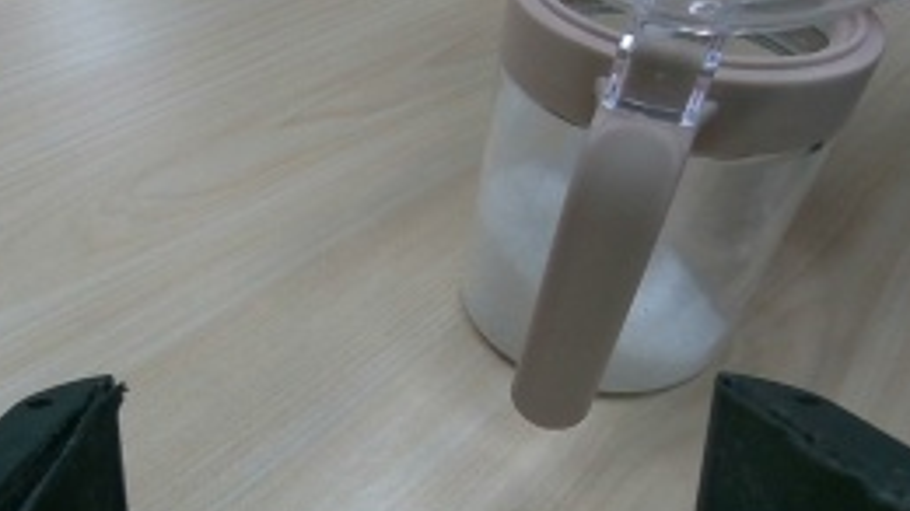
Width of the beige handle please. -> Looks like 17 mm.
what depth is the beige handle at -> The camera is 132 mm from the beige handle.
